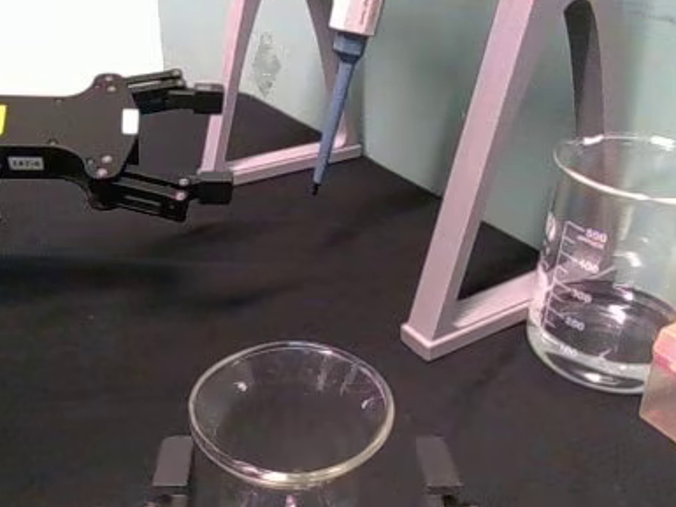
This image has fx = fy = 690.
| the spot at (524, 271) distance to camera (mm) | 497 |
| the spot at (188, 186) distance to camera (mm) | 357 |
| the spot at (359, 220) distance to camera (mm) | 560 |
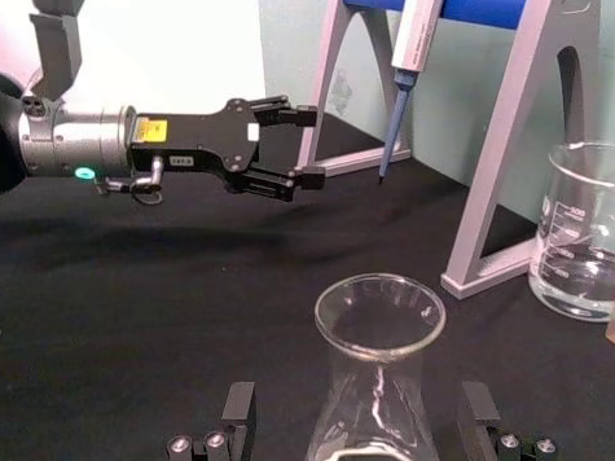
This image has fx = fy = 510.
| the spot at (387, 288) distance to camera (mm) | 191 |
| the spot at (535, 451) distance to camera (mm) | 131 |
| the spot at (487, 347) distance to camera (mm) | 364 |
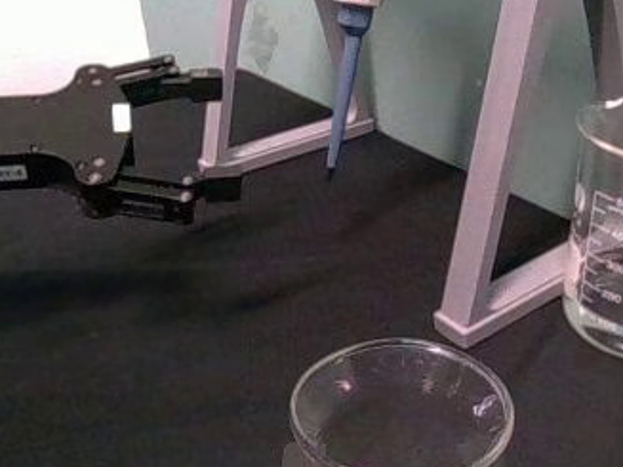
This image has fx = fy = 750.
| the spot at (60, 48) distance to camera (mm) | 1065 |
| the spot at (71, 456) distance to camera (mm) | 356 |
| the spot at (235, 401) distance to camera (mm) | 380 |
